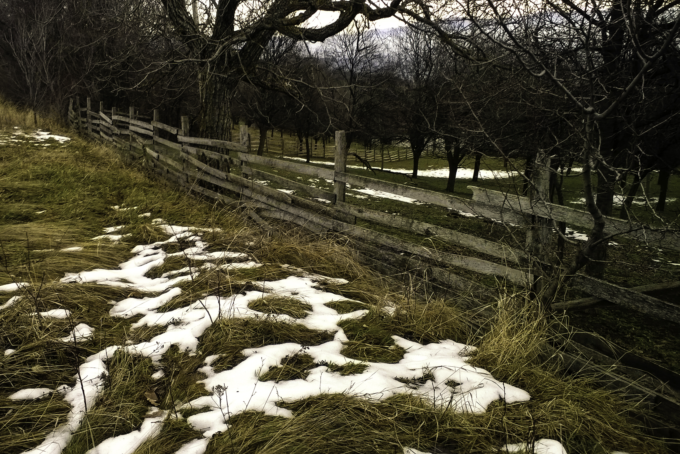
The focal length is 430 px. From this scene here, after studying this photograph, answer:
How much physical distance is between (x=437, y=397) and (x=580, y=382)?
112 centimetres

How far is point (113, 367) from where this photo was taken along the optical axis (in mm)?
2700

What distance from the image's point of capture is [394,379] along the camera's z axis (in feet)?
8.81

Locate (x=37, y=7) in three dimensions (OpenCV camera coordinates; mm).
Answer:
(-12495, -9048, 17717)

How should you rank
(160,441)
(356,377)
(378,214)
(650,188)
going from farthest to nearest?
(650,188)
(378,214)
(356,377)
(160,441)

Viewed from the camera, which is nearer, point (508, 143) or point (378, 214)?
point (378, 214)

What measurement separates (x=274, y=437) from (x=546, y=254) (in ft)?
8.29

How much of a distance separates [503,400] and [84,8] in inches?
401

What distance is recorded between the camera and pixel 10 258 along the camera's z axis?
4.46m

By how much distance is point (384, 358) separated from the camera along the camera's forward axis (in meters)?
2.98

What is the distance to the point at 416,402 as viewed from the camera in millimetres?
2390

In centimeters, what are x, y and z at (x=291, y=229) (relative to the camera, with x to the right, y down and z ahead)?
(-65, 3, 587)

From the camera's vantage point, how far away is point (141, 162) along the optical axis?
1169 centimetres

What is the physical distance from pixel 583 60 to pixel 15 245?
843 cm

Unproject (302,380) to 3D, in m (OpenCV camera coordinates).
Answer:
(-0.23, 0.93, 2.62)

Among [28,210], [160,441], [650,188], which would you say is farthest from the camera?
[650,188]

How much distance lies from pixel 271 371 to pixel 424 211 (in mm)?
11329

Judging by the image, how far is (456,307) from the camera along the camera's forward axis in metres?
3.93

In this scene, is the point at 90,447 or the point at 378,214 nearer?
the point at 90,447

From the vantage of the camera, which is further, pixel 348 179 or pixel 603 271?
pixel 603 271

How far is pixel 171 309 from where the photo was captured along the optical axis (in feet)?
11.6

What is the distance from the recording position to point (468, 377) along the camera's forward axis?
272 centimetres

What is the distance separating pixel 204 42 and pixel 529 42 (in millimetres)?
5739
